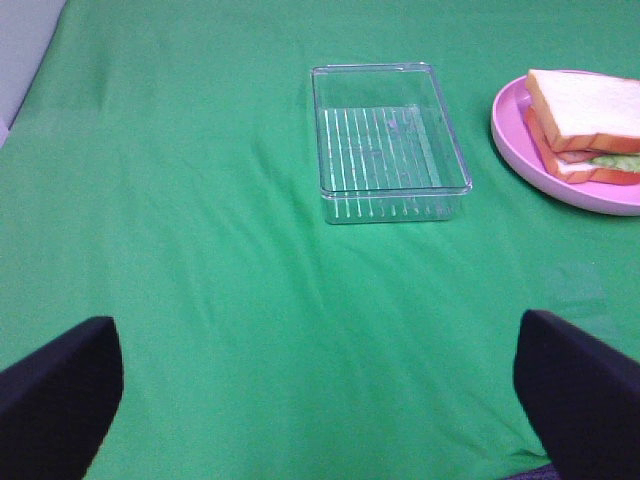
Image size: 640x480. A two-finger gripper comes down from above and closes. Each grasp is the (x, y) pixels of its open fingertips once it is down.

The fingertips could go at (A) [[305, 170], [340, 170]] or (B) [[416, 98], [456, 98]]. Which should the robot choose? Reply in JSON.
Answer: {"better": "A", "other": "off_balance"}

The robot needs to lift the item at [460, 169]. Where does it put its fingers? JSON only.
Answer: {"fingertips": [[421, 142], [461, 142]]}

